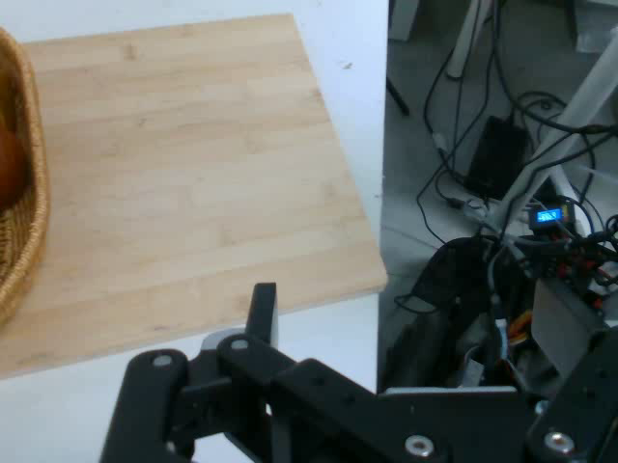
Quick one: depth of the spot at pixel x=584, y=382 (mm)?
111 mm

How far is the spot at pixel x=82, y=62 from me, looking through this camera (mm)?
627 mm

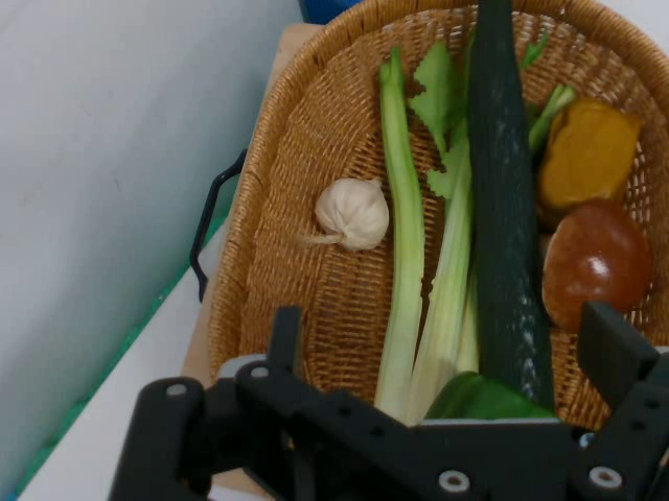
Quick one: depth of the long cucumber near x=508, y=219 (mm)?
373 mm

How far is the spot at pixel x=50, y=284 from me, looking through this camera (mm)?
550 mm

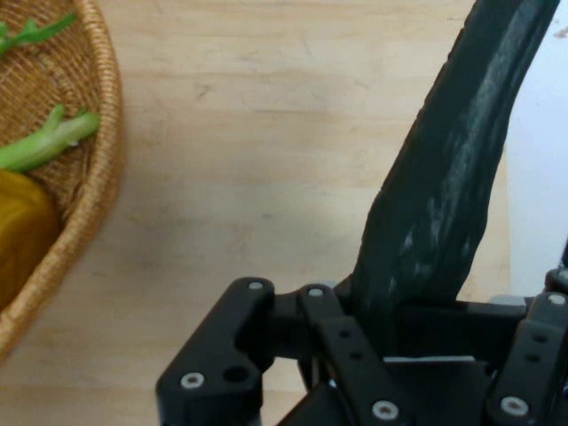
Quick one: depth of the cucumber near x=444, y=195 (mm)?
150 mm

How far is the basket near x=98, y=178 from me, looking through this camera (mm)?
265 mm

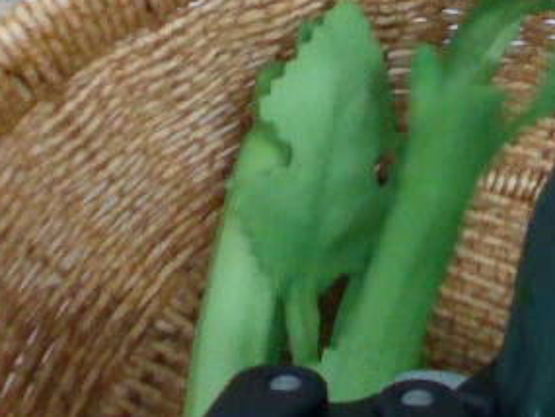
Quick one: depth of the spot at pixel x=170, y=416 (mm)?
294 mm

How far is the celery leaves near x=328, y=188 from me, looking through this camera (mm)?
269 mm

